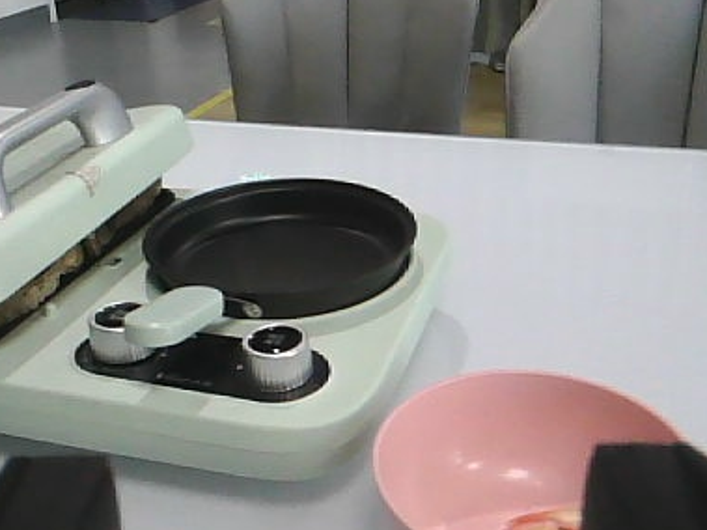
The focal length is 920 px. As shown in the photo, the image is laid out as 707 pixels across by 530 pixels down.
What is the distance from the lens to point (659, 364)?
1.818ft

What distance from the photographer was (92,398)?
1.426ft

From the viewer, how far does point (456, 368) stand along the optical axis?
0.553 metres

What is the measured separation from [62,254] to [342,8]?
1437mm

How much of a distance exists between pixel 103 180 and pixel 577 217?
1.291ft

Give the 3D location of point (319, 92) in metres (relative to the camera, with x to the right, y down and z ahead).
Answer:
(-0.069, -0.352, 1.872)

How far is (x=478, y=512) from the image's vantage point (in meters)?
0.422

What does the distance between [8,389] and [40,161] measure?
16.5 cm

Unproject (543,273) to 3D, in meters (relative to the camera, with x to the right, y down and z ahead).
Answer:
(0.137, 0.006, 0.664)

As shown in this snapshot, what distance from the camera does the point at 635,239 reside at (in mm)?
712

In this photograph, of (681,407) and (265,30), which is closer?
(681,407)

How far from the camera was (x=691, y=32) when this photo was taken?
4.244 feet

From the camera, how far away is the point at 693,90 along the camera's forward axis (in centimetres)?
130.7

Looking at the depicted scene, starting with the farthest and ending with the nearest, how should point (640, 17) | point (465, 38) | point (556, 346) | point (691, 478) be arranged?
point (465, 38) > point (640, 17) > point (556, 346) > point (691, 478)

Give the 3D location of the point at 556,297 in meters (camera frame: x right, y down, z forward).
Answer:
(0.138, 0.022, 0.630)

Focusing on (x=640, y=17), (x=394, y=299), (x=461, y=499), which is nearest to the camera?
(x=461, y=499)

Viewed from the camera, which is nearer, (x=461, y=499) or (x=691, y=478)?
(x=691, y=478)

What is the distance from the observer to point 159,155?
592 millimetres

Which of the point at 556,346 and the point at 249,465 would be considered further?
the point at 556,346

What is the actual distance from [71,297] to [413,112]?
4.546ft

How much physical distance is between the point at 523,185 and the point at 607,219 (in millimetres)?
95

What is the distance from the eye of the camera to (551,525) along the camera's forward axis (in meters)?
0.408

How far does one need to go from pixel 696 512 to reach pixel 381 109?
1.816 m
